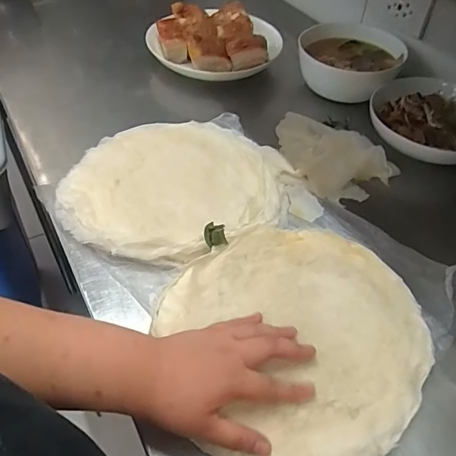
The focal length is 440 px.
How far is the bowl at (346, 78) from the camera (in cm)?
79.4
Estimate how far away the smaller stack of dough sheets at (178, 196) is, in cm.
60.4
